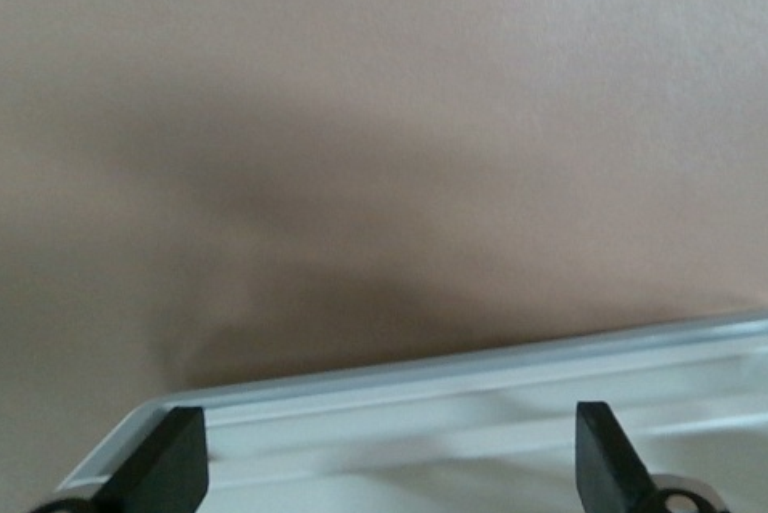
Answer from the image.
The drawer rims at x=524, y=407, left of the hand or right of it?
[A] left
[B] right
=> [B] right
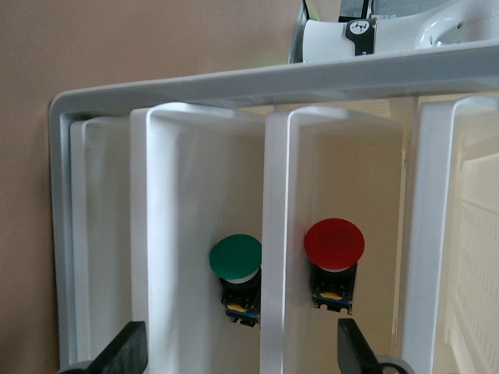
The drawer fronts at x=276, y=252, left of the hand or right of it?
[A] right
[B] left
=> [A] right
